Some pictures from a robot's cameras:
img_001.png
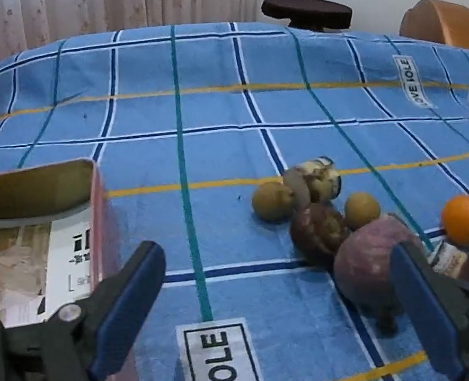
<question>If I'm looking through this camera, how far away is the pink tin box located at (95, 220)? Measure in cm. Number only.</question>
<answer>15.9</answer>
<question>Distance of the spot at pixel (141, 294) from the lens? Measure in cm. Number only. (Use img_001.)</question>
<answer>9.7</answer>
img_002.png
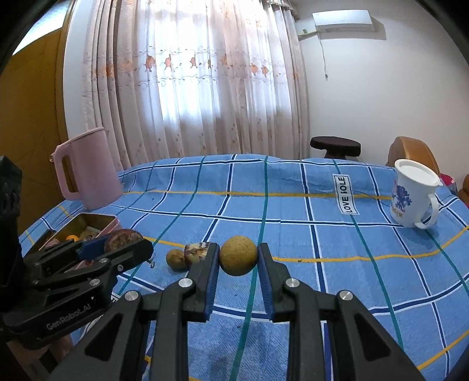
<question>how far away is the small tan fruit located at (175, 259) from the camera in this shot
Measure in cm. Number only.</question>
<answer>20.1</answer>
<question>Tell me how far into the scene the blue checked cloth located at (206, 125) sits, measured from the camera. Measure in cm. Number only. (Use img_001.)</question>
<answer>31.2</answer>
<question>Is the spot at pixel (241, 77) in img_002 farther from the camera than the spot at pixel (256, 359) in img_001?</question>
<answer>Yes</answer>
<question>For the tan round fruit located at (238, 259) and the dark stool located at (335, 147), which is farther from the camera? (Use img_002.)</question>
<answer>dark stool</answer>
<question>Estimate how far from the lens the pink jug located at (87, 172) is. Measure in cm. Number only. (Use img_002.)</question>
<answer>35.5</answer>
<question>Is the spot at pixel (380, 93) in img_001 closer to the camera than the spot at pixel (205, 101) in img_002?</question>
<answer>Yes</answer>
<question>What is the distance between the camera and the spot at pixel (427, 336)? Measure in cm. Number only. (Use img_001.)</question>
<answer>7.4</answer>
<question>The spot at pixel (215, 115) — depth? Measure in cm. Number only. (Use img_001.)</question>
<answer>32.5</answer>
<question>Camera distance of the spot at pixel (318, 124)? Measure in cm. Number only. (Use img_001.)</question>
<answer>31.4</answer>
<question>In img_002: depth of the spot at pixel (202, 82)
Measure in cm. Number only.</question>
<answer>111.6</answer>
